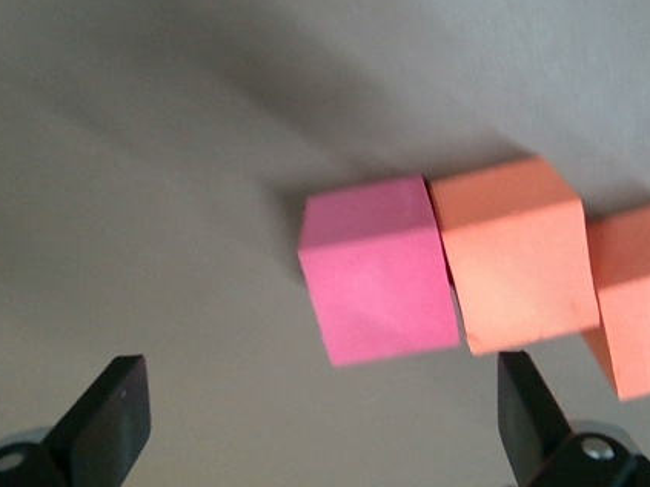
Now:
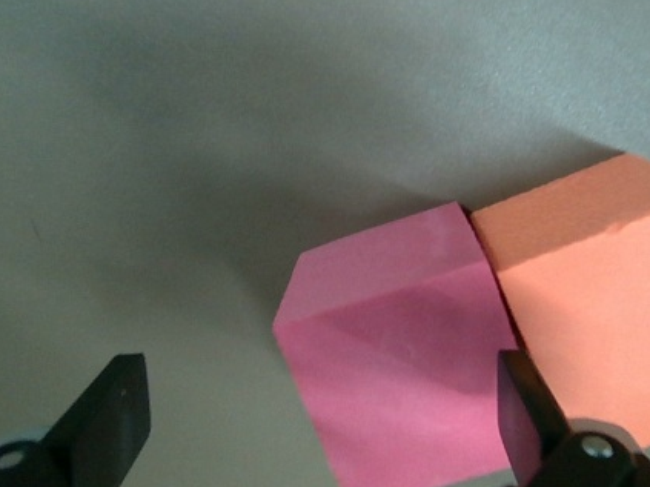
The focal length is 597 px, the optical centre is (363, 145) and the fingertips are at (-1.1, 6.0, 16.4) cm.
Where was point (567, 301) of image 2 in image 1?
[482, 256]
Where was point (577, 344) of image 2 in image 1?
[484, 282]
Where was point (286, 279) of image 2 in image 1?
[301, 217]
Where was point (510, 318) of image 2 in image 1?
[446, 262]
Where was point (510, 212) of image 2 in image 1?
[455, 190]
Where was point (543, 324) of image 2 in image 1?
[466, 268]
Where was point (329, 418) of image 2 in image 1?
[327, 312]
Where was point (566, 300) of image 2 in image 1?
[481, 255]
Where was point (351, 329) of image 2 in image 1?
[346, 259]
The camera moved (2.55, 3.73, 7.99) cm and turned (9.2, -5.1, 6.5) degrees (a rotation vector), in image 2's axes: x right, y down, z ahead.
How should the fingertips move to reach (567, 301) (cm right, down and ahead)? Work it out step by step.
Match in image 1: (482, 256)
Lens distortion: small
With the camera's turn undone = (482, 256) rotated by (-9.2, 5.1, -6.5) degrees = (563, 344)
Disparity in y = 344 − 301 = 43 px
Pixels from centre = 344 − 145 = 199 px
Depth = (focal length × move down − pixels from centre × move ahead) ÷ disparity = (597 × 3.73 − 199 × 7.99) ÷ 43 = (2226.81 − 1590.01) ÷ 43 = 636.8 ÷ 43 = 14.8 cm
Right of the camera = (x − centre x) × depth ÷ focal length = (567 − 363) × 14.8 ÷ 597 = 5.1 cm
Down from the camera = (y − centre y) × depth ÷ focal length = (301 − 145) × 14.8 ÷ 597 = 3.9 cm
Offset = (right, down, depth) − fingertips = (5.1, 3.9, 14.8) − (-1.1, 6.0, 16.4) = (6.2, -2.1, -1.6) cm
Between the fingers? no
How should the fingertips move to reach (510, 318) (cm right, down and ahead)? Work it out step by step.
Match in image 1: (446, 262)
Lens distortion: small
With the camera's turn undone = (446, 262) rotated by (-9.2, 5.1, -6.5) degrees = (525, 355)
Disparity in y = 355 − 318 = 37 px
Pixels from centre = 355 − 145 = 210 px
Depth = (focal length × move down − pixels from centre × move ahead) ÷ disparity = (597 × 3.73 − 210 × 7.99) ÷ 37 = (2226.81 − 1677.9) ÷ 37 = 548.91 ÷ 37 = 14.8 cm
Right of the camera = (x − centre x) × depth ÷ focal length = (510 − 363) × 14.8 ÷ 597 = 3.6 cm
Down from the camera = (y − centre y) × depth ÷ focal length = (318 − 145) × 14.8 ÷ 597 = 4.3 cm
Offset = (right, down, depth) − fingertips = (3.6, 4.3, 14.8) − (-1.1, 6.0, 16.4) = (4.7, -1.7, -1.6) cm
Between the fingers? maybe
